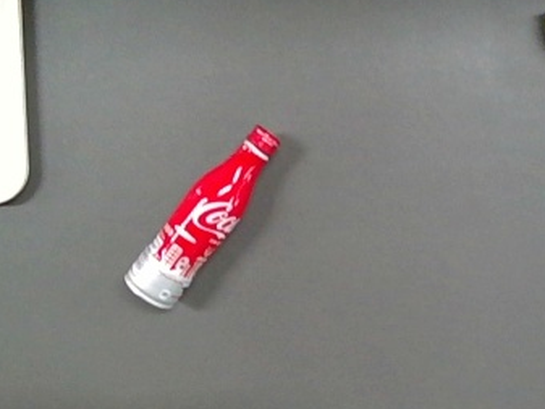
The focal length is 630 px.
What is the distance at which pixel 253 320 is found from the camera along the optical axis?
2.013 ft

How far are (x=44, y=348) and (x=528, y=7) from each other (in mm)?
577

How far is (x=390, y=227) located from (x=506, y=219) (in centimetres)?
11.3

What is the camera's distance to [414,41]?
59.0cm

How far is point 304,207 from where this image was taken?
606mm

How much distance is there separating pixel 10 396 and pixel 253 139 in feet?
1.171

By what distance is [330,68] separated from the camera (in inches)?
23.67

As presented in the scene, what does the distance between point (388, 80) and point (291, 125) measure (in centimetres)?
10.2

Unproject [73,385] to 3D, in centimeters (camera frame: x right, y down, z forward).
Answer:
(-19.6, 18.1, 64.0)

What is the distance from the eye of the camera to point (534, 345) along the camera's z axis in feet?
1.884

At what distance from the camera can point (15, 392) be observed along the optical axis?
649 mm

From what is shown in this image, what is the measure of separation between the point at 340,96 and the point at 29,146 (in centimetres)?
30.6

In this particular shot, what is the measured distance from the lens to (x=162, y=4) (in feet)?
2.046

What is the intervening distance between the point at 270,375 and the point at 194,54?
321mm

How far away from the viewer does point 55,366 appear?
642 mm

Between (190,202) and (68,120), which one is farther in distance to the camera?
(68,120)

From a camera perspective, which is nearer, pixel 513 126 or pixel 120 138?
pixel 513 126

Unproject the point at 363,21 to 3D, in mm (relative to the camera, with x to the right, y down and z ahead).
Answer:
(87, -174, 596)

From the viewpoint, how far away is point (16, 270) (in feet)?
2.123

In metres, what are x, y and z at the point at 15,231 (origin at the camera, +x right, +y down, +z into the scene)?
(-0.250, 0.028, 0.647)

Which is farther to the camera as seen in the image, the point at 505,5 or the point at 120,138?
the point at 120,138
